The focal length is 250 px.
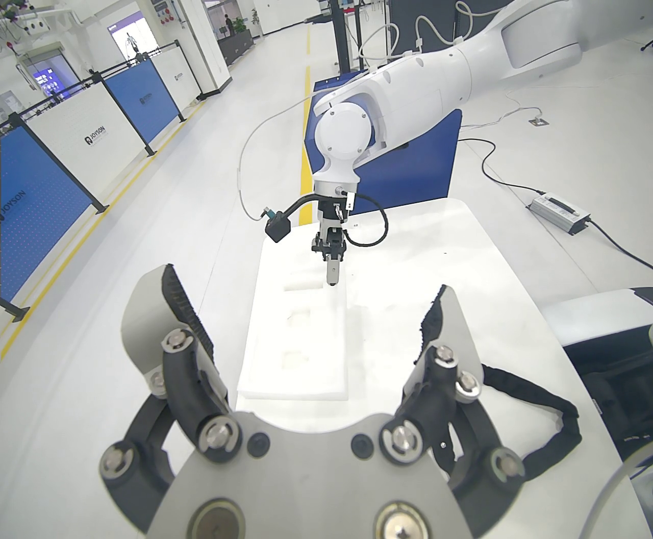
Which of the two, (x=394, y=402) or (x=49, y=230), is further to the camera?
(x=49, y=230)

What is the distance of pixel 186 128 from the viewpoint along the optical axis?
4140mm

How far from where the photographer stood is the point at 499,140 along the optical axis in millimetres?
1817

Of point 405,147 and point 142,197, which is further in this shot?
point 142,197

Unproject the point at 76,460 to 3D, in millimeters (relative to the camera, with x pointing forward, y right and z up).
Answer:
(1045, -1135, -893)

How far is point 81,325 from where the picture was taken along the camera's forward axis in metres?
1.637

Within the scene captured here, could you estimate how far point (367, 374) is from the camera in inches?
17.62

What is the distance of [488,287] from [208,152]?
3.503 metres

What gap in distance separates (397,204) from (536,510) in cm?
74.5

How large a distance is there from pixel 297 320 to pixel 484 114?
2.739 meters

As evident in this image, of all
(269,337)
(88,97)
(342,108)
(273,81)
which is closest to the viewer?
(342,108)

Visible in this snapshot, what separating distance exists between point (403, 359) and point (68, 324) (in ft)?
7.600

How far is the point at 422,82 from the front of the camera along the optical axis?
1.046 ft

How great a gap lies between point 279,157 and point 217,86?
4.258 meters

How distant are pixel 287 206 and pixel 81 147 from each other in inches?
108.45

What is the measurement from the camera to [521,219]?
4.313 ft

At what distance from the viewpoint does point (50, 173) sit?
7.340 feet

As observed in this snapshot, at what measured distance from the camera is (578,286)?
1009 mm

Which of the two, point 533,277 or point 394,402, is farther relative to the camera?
point 533,277

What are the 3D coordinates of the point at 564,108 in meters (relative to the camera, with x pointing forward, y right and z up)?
(1.904, 2.213, 1.454)

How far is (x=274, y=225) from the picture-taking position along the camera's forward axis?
40.1 cm

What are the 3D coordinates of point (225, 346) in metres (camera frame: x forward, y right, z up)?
(1.267, -0.453, -0.377)

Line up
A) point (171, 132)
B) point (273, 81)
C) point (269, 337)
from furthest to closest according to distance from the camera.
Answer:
point (273, 81) > point (171, 132) > point (269, 337)
